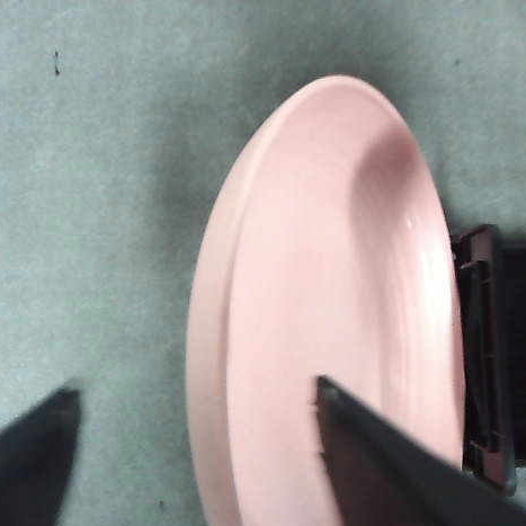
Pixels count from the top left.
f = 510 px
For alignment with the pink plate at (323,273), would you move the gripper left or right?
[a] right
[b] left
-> a
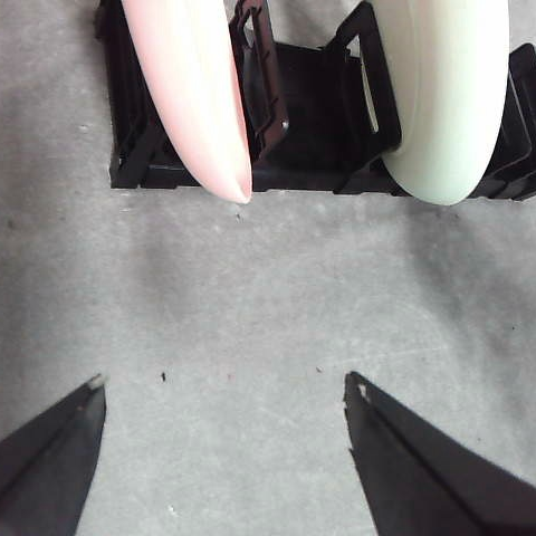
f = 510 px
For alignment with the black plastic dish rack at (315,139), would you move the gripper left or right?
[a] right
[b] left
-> a
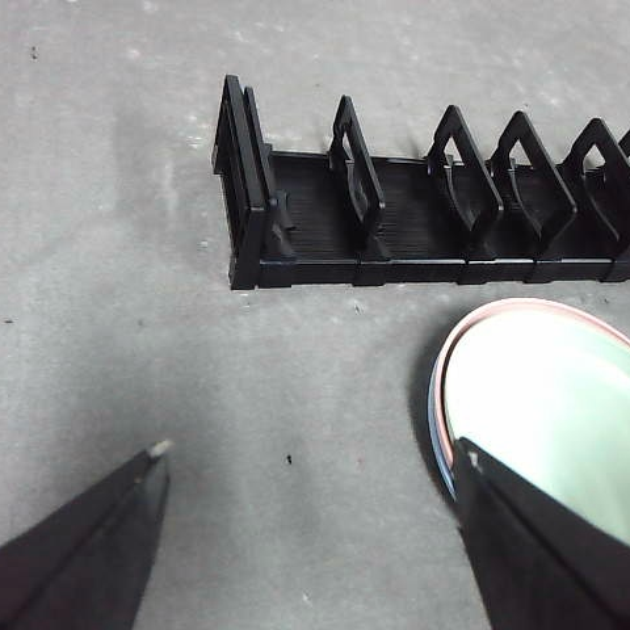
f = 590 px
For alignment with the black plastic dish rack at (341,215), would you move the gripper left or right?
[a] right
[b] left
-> a
